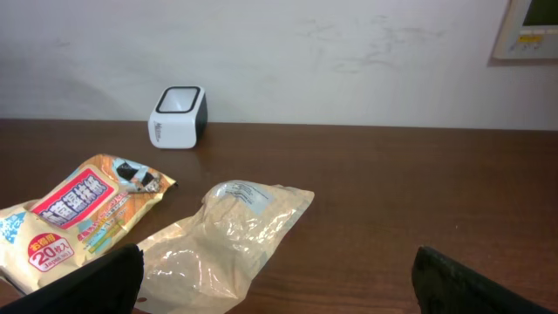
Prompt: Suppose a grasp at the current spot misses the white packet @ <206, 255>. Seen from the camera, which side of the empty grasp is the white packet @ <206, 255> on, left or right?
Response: left

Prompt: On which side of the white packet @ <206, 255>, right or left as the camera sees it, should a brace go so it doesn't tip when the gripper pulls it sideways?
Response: right

